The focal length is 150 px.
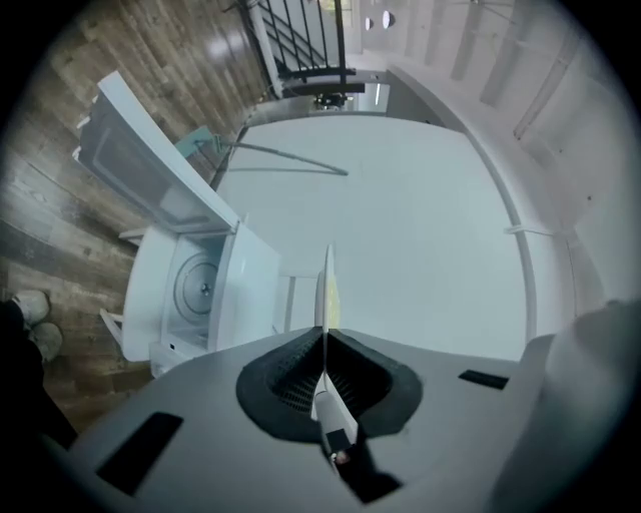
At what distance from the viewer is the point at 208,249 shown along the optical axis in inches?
17.06

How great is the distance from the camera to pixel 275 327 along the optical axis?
53.1cm

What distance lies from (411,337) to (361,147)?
1053 mm

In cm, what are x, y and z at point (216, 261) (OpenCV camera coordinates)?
(-37.2, 2.2, 47.2)

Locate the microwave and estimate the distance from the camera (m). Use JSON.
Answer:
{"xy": [190, 292], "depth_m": 0.361}

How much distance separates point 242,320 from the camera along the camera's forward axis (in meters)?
0.334

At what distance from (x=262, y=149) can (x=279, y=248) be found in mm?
554

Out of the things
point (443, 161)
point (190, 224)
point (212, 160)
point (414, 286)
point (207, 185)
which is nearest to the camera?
point (207, 185)

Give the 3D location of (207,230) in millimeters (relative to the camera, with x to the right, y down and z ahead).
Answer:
(-281, -59, 319)

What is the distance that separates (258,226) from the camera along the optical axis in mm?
707

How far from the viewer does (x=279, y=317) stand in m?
0.545

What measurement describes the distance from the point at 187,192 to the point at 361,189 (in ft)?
2.335

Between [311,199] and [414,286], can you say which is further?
[311,199]

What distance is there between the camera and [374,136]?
2.792 feet

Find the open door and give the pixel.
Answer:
(150, 167)

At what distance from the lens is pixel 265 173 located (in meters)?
0.819

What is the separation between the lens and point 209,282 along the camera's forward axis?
43.7cm

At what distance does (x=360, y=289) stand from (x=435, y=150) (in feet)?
3.572

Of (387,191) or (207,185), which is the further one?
(387,191)
